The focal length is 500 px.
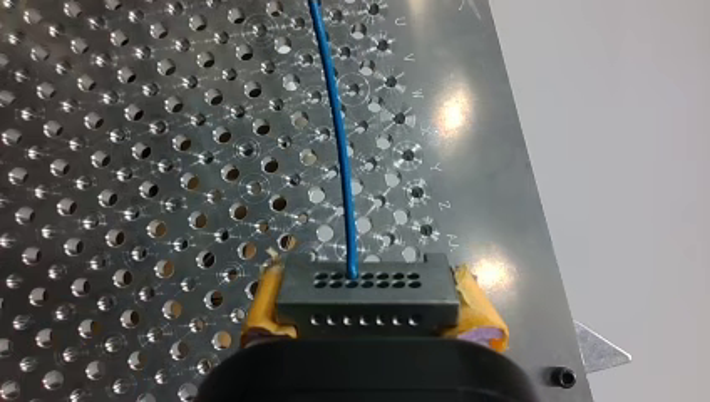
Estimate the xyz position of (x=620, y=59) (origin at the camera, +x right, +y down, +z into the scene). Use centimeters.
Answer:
(14.7, -8.7, 28.4)

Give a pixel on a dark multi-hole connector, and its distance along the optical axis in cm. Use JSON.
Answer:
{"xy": [369, 290], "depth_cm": 11.3}

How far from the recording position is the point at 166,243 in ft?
0.813

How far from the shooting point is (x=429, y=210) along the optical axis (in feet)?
0.843

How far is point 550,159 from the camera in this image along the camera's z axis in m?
0.278

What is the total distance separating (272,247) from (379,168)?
6.7cm

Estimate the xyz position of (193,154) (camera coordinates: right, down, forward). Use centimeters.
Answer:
(-8.2, -3.0, 25.3)

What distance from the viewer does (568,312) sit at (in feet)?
0.838

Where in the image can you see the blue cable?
[342,143]

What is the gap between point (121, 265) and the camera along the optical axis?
246 mm

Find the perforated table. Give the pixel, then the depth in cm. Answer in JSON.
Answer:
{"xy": [126, 168], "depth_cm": 25.1}

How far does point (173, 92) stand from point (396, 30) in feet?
0.391

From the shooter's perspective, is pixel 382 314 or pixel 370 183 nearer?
pixel 382 314

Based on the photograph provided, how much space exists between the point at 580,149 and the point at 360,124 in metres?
0.123

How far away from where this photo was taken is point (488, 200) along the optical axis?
0.259 m

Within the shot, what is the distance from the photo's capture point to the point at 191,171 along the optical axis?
0.827 ft

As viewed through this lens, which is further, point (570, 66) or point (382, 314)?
point (570, 66)

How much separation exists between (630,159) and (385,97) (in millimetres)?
141

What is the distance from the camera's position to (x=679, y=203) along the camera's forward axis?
281 mm

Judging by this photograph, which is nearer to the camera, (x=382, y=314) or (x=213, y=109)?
(x=382, y=314)
